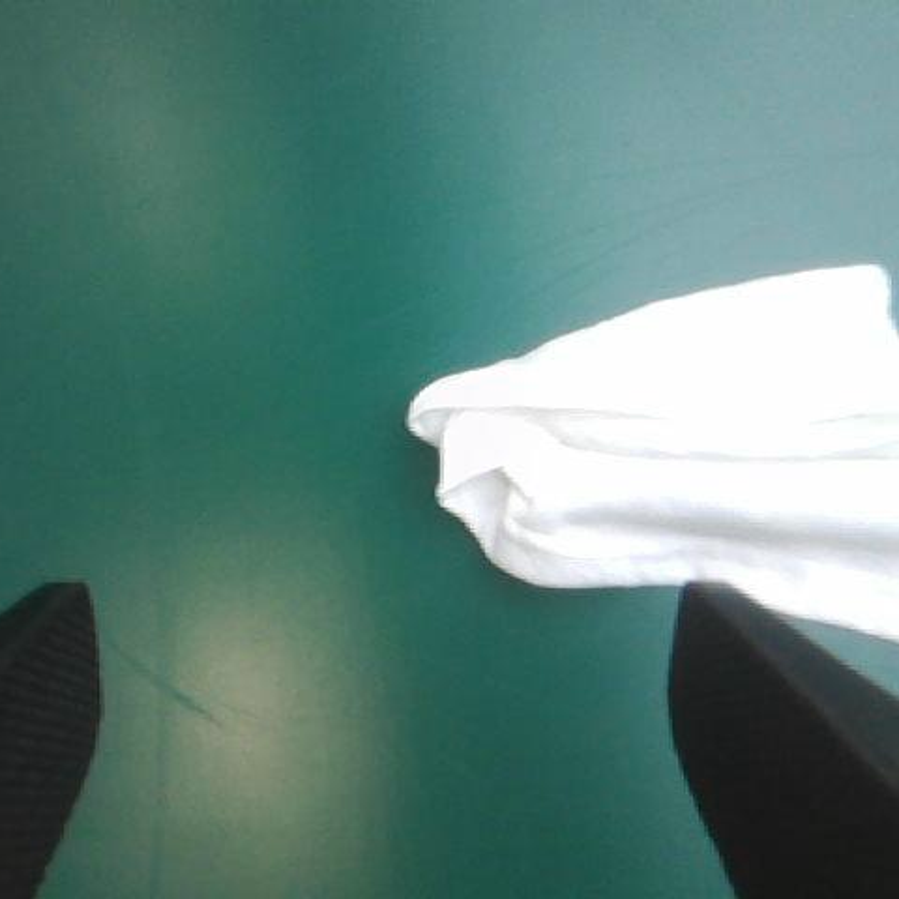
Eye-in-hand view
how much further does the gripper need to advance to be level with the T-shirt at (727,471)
Around 6.2 in to go.

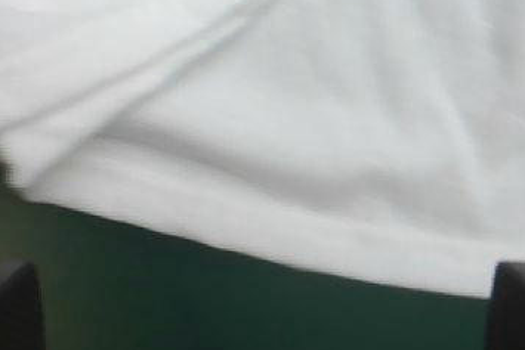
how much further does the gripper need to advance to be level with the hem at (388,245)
Around 4.3 in to go.

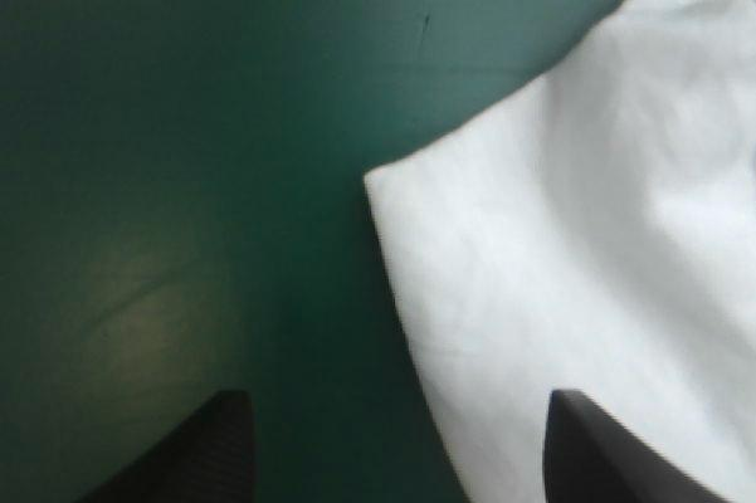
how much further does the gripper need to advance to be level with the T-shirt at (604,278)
Around 1.6 in to go.

